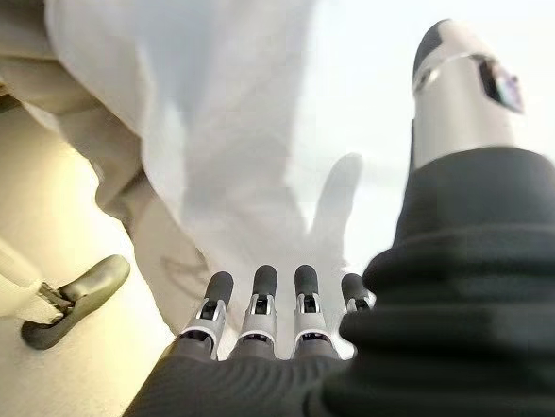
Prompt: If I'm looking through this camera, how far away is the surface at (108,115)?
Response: 0.364 metres

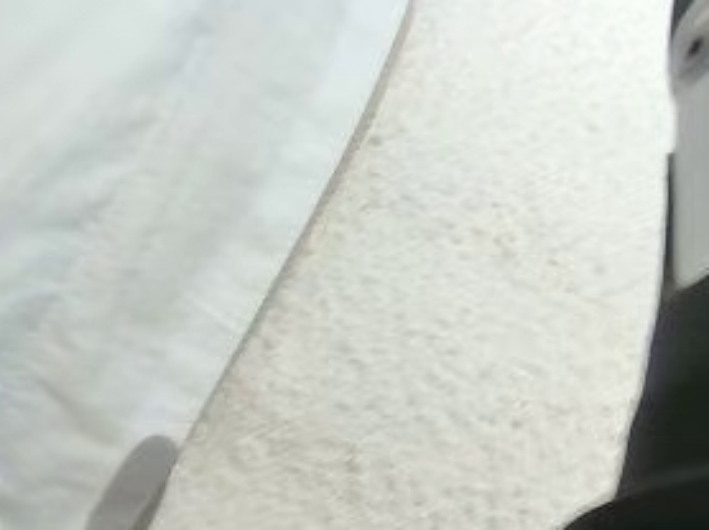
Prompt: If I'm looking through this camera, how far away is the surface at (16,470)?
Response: 0.193 metres

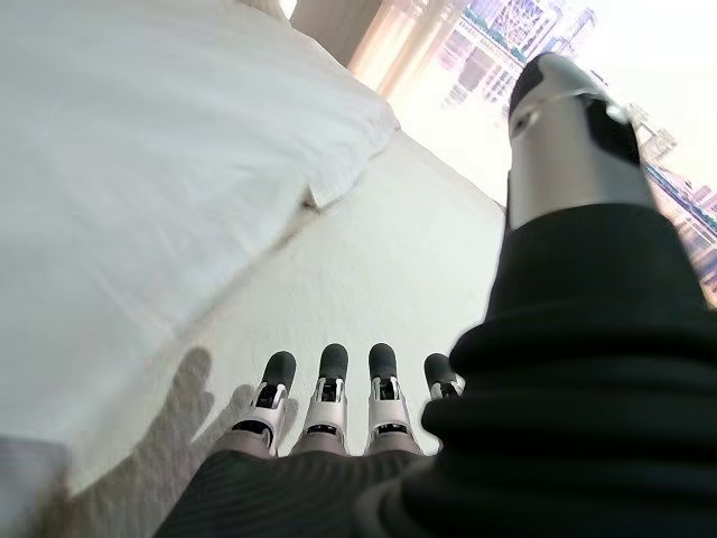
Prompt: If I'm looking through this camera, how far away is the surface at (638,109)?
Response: 1.067 metres

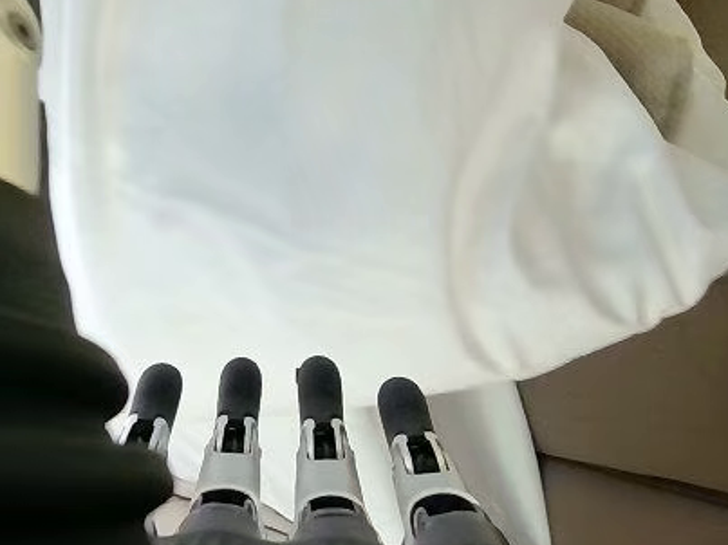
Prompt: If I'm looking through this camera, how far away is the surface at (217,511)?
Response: 0.090 metres

